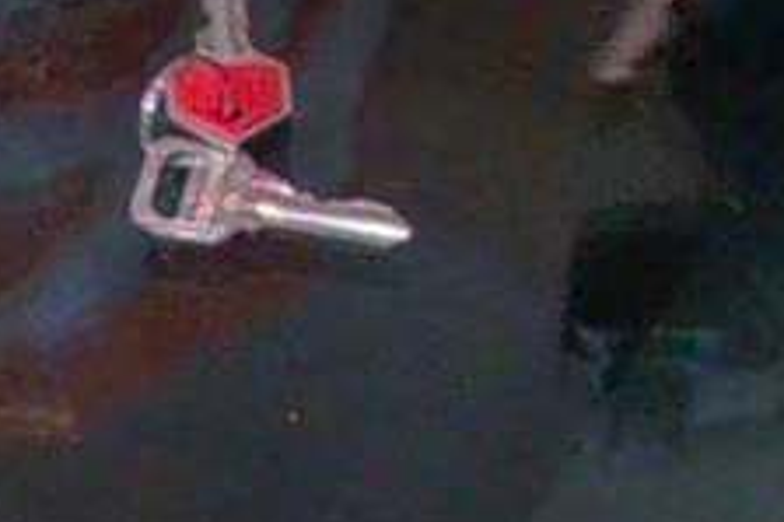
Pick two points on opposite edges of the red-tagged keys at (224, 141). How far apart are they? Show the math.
True size ≈ 3.4 cm
Edges: (131, 198), (293, 101)
Size in pixels = √((293 - 131)² + (198 - 101)²) = 189 px
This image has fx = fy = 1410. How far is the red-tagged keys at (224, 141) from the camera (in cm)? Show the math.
Depth = focal length · true size / size in pixels = 1410 · 3.4 / 189 = 25.4 cm
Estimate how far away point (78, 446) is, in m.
0.226
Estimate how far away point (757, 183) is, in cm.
24.4
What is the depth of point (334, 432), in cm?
22.7
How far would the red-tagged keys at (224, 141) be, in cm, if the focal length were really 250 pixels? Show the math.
Depth = focal length · true size / size in pixels = 250 · 3.4 / 189 = 4.5 cm
